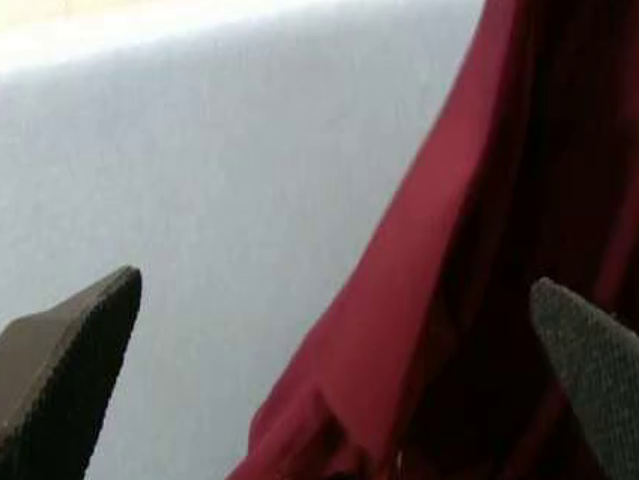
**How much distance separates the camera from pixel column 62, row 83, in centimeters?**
42.6 cm.

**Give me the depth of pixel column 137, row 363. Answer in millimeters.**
475 mm.

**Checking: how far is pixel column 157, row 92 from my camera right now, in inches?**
17.7 in.

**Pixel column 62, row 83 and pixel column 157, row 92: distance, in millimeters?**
81 mm.

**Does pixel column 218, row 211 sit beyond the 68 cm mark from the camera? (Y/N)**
N.

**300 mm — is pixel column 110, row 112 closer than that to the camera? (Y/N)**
N.

